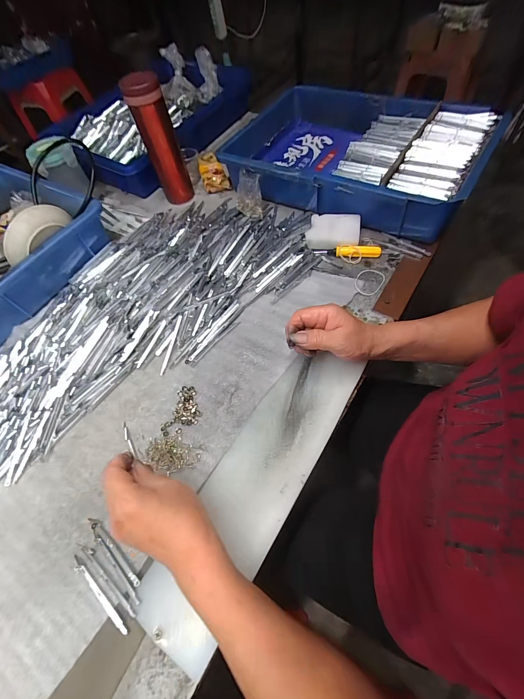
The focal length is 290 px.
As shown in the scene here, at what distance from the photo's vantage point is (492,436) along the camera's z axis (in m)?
0.221

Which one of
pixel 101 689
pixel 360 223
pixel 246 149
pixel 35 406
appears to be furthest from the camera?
pixel 246 149

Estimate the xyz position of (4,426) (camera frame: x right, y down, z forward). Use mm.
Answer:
(-322, 97, 375)

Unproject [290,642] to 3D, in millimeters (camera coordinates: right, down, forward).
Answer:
(20, 211, 198)

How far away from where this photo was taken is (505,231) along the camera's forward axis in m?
1.139

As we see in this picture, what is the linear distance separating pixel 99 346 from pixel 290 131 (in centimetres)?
59.1

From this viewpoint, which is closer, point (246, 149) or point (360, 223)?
point (360, 223)

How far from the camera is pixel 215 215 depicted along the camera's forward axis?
568 millimetres

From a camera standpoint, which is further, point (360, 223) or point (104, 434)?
point (360, 223)

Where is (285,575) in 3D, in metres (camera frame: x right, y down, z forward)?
(0.028, 0.269, 0.333)

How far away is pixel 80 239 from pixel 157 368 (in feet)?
0.907

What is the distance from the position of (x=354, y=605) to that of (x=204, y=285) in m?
0.448

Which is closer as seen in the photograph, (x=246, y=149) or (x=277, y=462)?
(x=277, y=462)

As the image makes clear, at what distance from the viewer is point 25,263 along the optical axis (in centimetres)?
45.7

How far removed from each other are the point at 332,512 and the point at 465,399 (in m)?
0.232

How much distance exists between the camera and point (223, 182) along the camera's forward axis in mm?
602

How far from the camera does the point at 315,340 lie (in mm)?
319

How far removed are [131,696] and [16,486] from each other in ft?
0.825

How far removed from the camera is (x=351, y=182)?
445 millimetres

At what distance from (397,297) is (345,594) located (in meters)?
0.377

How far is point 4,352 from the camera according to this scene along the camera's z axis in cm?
46.4

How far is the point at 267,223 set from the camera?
538mm

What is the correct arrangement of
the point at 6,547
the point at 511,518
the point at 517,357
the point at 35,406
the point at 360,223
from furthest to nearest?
the point at 360,223
the point at 35,406
the point at 6,547
the point at 517,357
the point at 511,518
